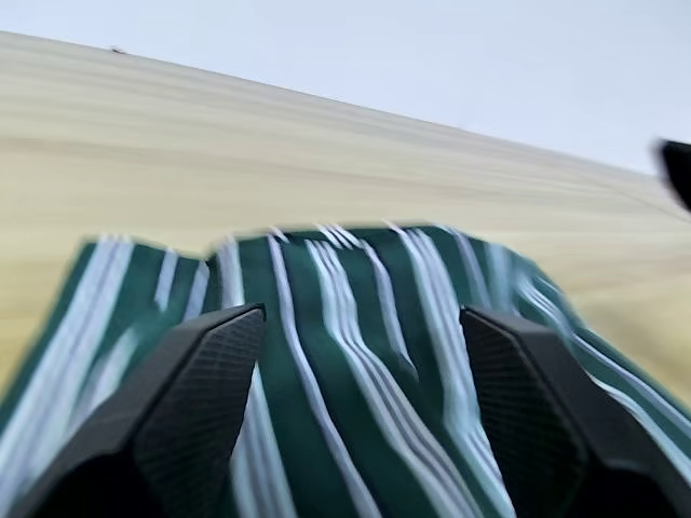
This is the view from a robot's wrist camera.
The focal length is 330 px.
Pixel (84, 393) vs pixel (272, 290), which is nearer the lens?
Should be pixel (84, 393).
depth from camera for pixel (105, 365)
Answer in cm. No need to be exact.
About 12 cm.
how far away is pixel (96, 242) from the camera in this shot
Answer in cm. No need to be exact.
16 cm, roughly.
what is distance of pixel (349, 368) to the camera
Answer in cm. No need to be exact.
Roughly 13 cm.
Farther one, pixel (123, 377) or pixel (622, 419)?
pixel (123, 377)
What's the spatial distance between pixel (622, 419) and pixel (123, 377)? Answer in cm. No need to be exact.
Straight line: 14 cm.
